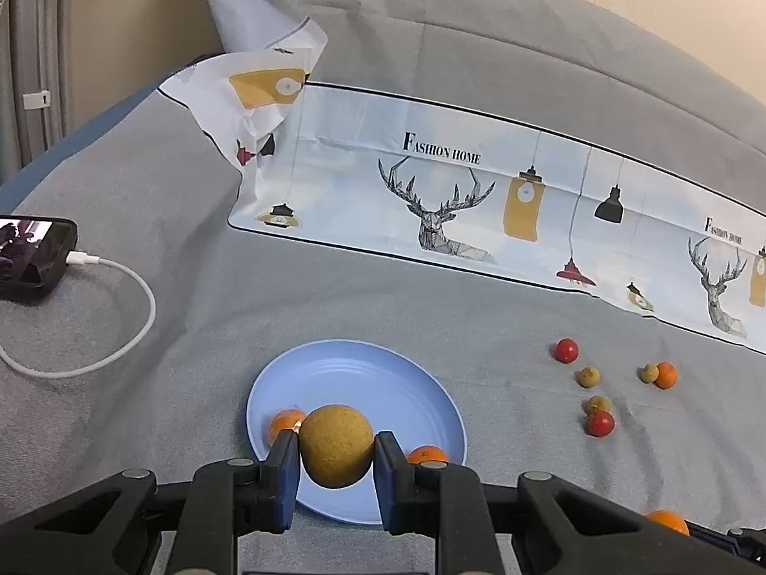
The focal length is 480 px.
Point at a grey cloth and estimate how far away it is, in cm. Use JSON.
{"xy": [440, 27], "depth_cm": 61.1}
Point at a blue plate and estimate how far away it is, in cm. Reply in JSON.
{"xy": [401, 400], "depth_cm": 46.1}
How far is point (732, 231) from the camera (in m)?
0.710
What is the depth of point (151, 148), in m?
0.435
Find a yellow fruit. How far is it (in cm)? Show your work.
Pixel: (336, 435)
Endpoints: (336, 404), (336, 488)
Size in pixels = 488 - 404 = 84 px
True size ≈ 2.5 cm
Distance = focal length * true size / size in pixels = 480 * 2.5 / 84 = 14.3 cm
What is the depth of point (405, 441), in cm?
42.7
